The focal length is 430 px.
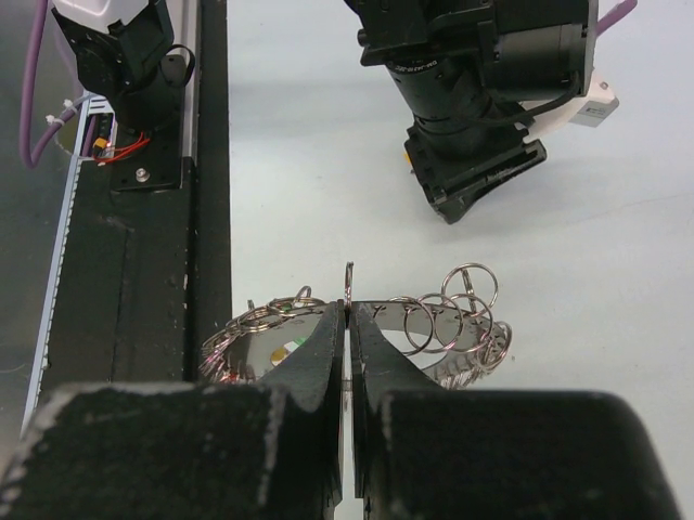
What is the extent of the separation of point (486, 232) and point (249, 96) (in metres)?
0.325

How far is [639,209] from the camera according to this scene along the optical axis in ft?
1.494

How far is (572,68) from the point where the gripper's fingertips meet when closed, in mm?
192

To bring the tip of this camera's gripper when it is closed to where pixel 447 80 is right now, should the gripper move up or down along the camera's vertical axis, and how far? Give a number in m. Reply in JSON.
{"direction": "up", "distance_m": 0.132}

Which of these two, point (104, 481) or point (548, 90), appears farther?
point (548, 90)

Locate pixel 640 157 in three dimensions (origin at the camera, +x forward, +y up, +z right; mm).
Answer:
(487, 122, 335)

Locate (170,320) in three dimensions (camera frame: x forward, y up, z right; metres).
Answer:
(0.385, -0.052, -0.165)

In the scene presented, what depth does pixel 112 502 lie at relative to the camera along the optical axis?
29 millimetres

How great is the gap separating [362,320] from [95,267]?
0.378m

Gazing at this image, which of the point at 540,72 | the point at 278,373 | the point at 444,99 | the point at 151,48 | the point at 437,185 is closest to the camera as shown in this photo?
the point at 278,373

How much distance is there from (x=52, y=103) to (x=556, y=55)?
1.800ft

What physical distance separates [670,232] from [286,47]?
19.94 inches

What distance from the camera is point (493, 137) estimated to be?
32.7cm

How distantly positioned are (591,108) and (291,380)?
348mm

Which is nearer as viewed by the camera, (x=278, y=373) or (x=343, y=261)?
(x=278, y=373)

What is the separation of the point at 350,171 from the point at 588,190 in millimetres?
263

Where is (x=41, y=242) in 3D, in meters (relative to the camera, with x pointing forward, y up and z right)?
(0.420, 0.021, -0.311)

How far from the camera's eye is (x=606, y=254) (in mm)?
429

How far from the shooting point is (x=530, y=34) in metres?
0.228

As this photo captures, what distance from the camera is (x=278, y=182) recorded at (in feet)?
1.509

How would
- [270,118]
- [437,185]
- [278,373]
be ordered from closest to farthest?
[278,373], [437,185], [270,118]

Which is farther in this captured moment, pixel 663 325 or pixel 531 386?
pixel 663 325

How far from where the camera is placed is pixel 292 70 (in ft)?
1.763

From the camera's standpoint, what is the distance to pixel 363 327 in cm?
11.5

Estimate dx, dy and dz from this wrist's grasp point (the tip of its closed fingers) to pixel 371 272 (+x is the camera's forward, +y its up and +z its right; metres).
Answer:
(0.264, 0.007, 0.020)

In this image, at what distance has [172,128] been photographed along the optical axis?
1.557ft

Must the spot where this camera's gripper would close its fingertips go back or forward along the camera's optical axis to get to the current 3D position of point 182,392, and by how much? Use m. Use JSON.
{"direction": "back", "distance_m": 0.115}
